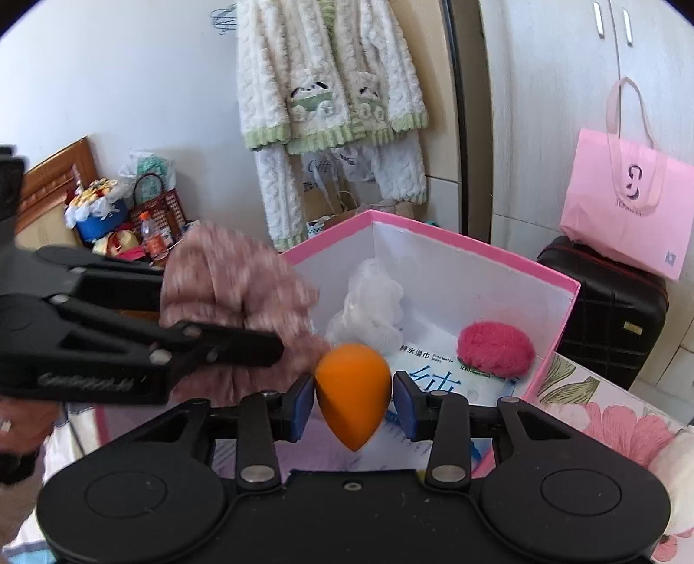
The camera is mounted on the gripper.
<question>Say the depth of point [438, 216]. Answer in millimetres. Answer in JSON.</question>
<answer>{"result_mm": 1159}</answer>
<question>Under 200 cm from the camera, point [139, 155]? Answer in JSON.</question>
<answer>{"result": true}</answer>
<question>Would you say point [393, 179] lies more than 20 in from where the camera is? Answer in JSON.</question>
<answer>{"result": true}</answer>
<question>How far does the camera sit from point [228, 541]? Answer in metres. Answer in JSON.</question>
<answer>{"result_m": 0.039}</answer>
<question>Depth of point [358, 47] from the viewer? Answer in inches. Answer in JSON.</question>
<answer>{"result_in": 28.1}</answer>
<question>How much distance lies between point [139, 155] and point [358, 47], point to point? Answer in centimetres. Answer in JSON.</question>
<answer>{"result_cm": 89.5}</answer>
